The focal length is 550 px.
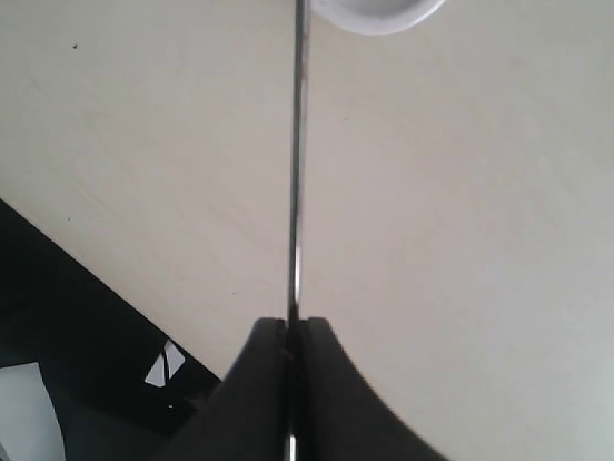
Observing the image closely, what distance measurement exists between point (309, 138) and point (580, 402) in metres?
0.176

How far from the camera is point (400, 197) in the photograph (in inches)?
9.34

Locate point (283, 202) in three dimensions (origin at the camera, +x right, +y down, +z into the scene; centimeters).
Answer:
(-1.1, -1.3, 24.5)

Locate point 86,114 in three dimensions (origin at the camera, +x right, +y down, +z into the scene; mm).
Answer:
(-99, -52, 241)

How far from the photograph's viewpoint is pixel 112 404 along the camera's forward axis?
0.391m

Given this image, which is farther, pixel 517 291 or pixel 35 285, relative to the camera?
pixel 35 285

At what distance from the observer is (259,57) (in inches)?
8.72

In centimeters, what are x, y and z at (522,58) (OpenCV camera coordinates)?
(8.1, -6.5, 20.9)

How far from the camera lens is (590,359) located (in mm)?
256

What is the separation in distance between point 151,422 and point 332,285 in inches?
7.36

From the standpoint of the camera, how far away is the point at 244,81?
0.226 meters

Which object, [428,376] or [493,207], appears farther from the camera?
[428,376]

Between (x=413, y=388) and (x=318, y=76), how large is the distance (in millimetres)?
157

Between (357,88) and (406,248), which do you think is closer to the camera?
(357,88)

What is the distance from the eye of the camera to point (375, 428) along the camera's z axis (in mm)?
78

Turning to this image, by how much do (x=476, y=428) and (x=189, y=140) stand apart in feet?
0.643

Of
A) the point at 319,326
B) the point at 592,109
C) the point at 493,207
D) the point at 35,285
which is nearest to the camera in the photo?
the point at 319,326

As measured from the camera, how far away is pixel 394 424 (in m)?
0.079

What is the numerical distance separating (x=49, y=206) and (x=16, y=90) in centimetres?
5.6

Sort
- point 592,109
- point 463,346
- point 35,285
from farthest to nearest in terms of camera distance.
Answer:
1. point 35,285
2. point 463,346
3. point 592,109

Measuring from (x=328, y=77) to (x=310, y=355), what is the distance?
0.489ft

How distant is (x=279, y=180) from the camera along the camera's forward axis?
0.242 metres

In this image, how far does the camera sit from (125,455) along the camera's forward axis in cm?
37.6
